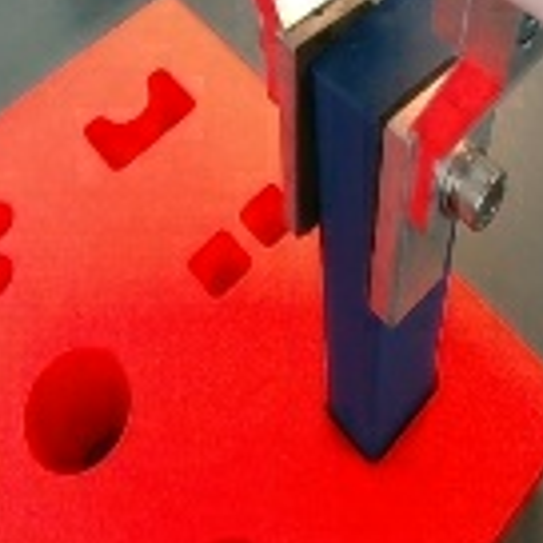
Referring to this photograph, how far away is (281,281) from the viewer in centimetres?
22.6

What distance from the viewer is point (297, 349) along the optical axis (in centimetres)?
21.3

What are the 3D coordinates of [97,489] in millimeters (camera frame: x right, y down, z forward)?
(-54, 51, 195)

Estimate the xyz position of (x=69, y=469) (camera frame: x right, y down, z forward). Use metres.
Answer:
(-0.075, 0.056, 0.235)

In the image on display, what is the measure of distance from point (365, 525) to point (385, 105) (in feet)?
0.342

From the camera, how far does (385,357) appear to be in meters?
0.159

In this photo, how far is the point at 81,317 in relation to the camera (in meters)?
0.225

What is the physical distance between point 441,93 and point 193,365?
0.129 meters

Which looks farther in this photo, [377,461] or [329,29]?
[377,461]

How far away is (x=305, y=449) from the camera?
0.196 meters

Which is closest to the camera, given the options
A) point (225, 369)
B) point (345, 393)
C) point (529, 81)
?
point (345, 393)

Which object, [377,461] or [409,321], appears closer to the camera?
[409,321]

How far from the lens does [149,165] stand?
10.06 inches

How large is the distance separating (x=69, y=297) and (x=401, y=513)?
0.425ft

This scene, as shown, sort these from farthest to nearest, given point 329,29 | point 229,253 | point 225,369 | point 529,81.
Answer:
point 529,81, point 229,253, point 225,369, point 329,29

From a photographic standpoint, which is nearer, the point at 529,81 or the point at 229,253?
the point at 229,253

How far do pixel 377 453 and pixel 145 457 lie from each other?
0.073 m

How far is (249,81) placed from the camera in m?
0.274

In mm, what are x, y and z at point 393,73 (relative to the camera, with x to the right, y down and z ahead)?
(23, -28, 122)

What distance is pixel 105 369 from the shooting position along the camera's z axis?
0.740 feet

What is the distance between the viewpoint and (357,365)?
0.168 meters

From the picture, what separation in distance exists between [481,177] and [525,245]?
20.0 cm

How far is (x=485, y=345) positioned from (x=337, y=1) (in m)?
0.115
